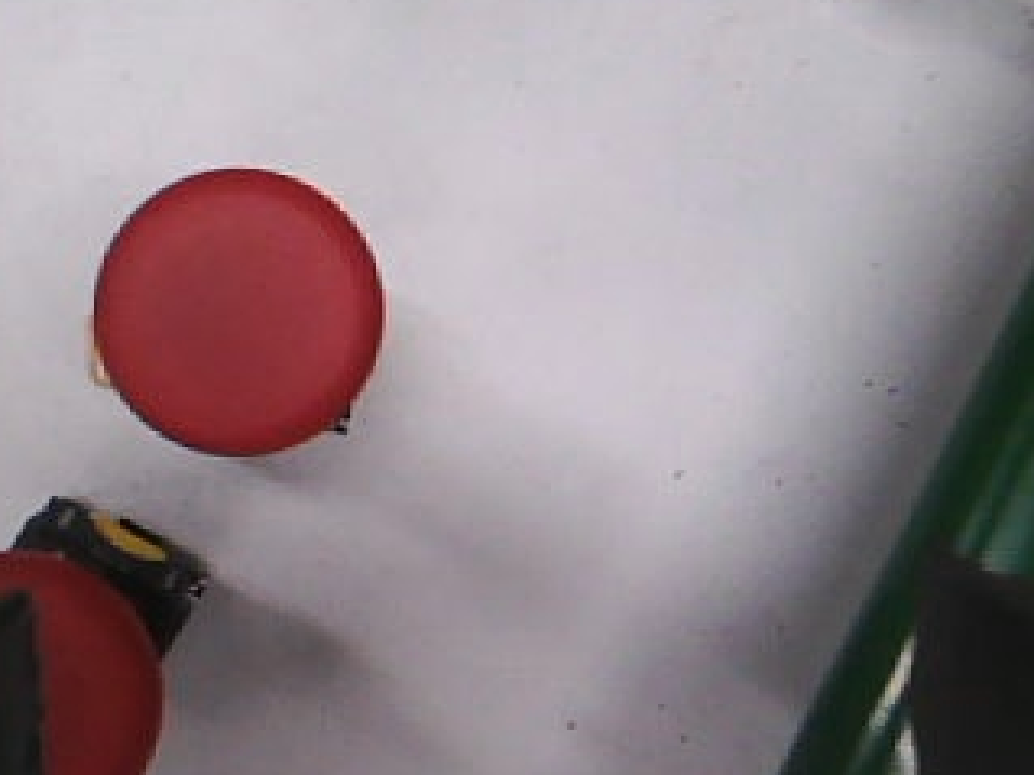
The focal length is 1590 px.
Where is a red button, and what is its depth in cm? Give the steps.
Pixel: (238, 312)
Endpoints: (95, 312), (384, 312)
Size in pixels = 384 − 95 = 289 px
Physical size ≈ 3.8 cm
Distance = focal length × physical size / size in pixels = 1590 × 3.8 / 289 = 20.9 cm
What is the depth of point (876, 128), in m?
0.301
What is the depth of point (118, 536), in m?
0.244
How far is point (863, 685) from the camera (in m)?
0.226
